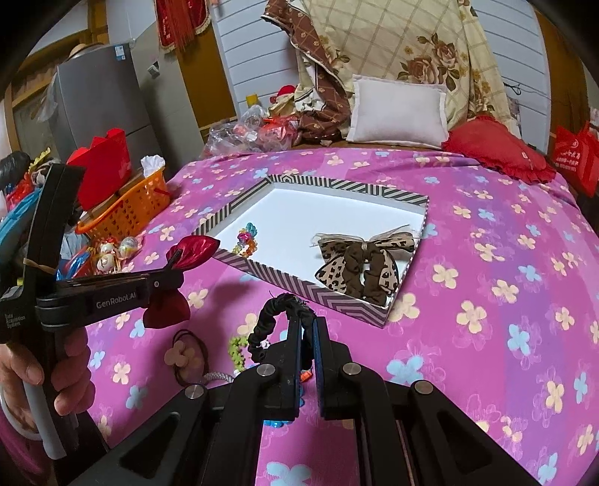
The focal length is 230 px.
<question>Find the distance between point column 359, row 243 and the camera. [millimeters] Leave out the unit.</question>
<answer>266</answer>
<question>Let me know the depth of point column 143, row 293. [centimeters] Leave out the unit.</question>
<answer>13.3</answer>
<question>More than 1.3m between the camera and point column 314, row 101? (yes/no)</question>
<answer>no</answer>
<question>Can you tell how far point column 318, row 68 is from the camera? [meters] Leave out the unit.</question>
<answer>0.700</answer>
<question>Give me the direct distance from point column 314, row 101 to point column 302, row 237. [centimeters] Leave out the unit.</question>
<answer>82.3</answer>
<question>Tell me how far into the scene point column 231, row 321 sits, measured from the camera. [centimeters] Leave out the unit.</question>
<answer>26.0</answer>
